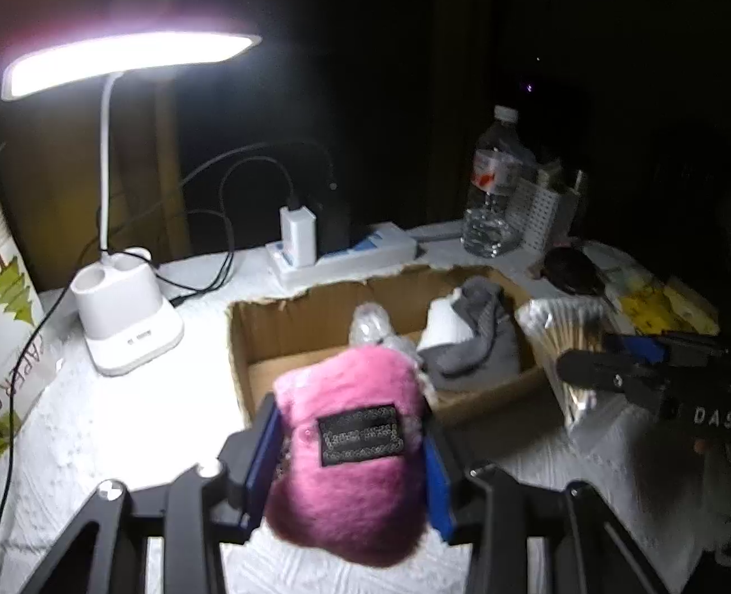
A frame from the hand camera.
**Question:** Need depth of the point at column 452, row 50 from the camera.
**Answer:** 77.7 cm

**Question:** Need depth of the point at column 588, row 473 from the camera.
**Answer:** 22.4 cm

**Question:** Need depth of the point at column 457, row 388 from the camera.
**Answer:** 25.8 cm

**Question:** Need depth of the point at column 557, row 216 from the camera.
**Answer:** 48.8 cm

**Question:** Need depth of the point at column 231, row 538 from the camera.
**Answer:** 6.0 cm

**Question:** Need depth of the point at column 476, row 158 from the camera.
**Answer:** 43.5 cm

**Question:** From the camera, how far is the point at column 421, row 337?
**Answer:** 31.9 cm

